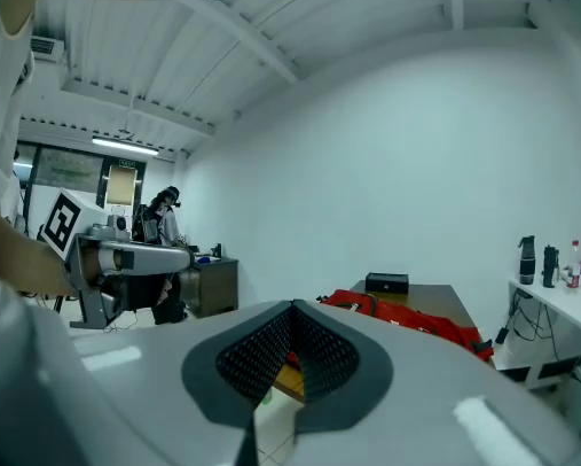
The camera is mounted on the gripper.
What depth does the camera see point (225, 136) at?
(A) 2.33 m
(B) 1.33 m
(C) 0.76 m

A

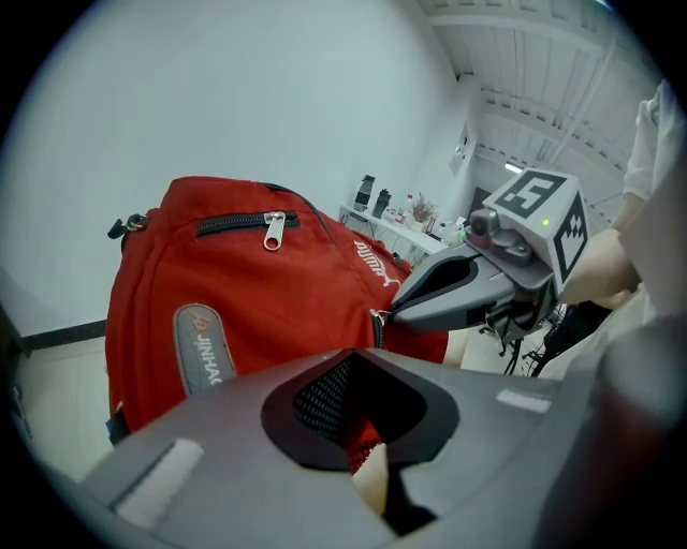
What depth does the camera see point (490, 337) at?
(A) 4.96 m
(B) 3.01 m
(C) 1.11 m
(D) 1.82 m

D

